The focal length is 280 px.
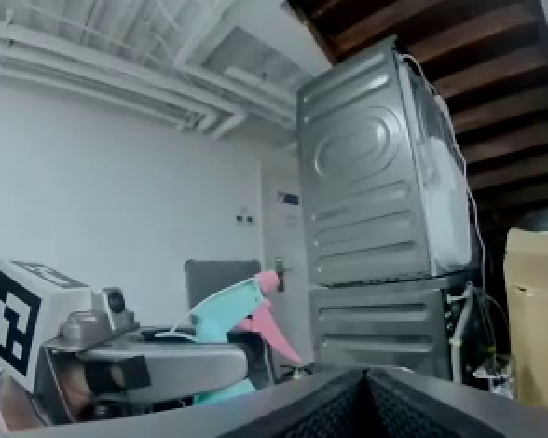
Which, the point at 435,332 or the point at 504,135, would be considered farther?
the point at 504,135

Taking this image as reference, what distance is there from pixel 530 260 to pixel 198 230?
220.1 cm

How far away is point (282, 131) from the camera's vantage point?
2.919 m

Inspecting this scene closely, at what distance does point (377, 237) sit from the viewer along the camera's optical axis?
0.811m

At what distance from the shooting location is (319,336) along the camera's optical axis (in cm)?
96.1

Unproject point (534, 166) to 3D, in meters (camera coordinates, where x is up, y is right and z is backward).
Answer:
(0.403, 1.785, -1.407)

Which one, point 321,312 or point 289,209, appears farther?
point 289,209

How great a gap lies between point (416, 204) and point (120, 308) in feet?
2.392

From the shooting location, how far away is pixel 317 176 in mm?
1026

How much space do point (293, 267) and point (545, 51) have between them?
2682mm

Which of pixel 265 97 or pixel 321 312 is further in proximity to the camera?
pixel 265 97

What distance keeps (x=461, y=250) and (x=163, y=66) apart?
2.332 m

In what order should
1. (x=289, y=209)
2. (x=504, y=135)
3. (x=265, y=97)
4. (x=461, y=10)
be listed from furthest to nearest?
(x=289, y=209) > (x=265, y=97) > (x=504, y=135) > (x=461, y=10)

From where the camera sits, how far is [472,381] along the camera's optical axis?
0.591m

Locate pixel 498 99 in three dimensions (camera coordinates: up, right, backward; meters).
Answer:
(0.792, 1.340, -1.309)

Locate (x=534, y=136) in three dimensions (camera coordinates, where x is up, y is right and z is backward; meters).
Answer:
(0.578, 1.635, -1.276)

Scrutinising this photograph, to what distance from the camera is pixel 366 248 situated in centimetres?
83.9

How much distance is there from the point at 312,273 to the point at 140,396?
88.4 centimetres

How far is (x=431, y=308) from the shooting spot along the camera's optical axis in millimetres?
652

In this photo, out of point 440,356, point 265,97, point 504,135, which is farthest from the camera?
point 265,97

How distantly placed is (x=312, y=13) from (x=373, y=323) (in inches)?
66.04

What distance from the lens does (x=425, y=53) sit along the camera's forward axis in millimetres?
1322

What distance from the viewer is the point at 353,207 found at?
35.06 inches
